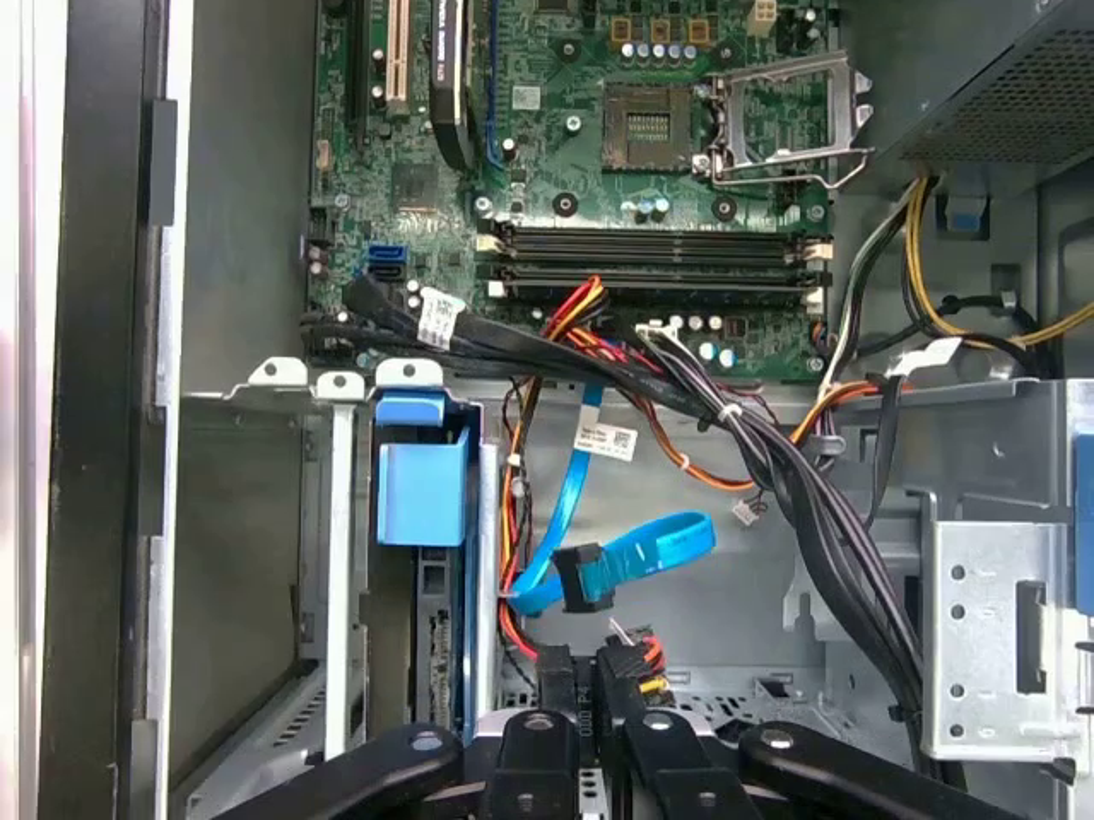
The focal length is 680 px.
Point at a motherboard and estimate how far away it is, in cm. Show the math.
Pixel: (515, 149)
Opposite edges: (313, 172), (829, 192)
Size in the image = √((829 - 313)² + (192 - 172)²) = 516 px
Actual size ≈ 24.4 cm
Distance from the camera = focal length × actual size / size in the image = 680 × 24.4 / 516 = 32.2 cm
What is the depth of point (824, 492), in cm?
23.5
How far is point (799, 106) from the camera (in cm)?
31.9
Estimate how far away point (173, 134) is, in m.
0.167
